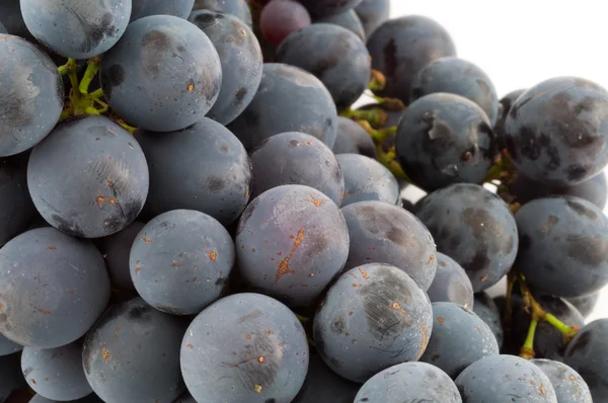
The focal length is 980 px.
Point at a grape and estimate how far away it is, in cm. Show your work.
Position in the image: (88, 177)
Endpoints: (55, 128), (123, 228)
Span in pixels = sqrt((123 - 55)^2 + (228 - 128)^2) = 121 px
Physical span: about 1.8 cm
Depth = focal length * physical span / span in pixels = 980 * 1.8 / 121 = 14.6 cm
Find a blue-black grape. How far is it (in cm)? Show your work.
Position in the image: (161, 74)
Endpoints: (102, 87), (219, 61)
Span in pixels = sqrt((219 - 102)^2 + (87 - 61)^2) = 120 px
Physical span: about 1.8 cm
Depth = focal length * physical span / span in pixels = 980 * 1.8 / 120 = 14.7 cm
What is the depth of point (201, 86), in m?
0.150
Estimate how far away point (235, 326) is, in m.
0.140
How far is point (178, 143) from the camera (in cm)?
15.7
